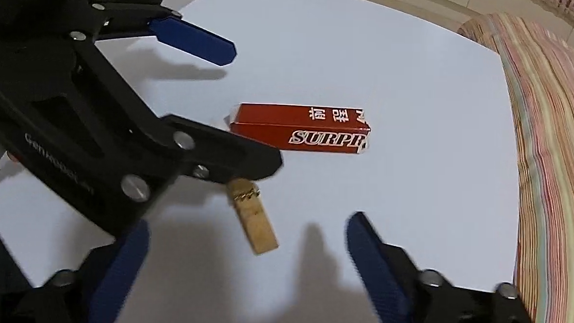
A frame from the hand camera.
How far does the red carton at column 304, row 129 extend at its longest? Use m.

0.083 m

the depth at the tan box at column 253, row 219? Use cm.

14.3 cm

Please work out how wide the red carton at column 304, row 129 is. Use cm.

2.7 cm

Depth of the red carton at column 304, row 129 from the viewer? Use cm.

16.7 cm

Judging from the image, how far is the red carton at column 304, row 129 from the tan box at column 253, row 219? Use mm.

59 mm

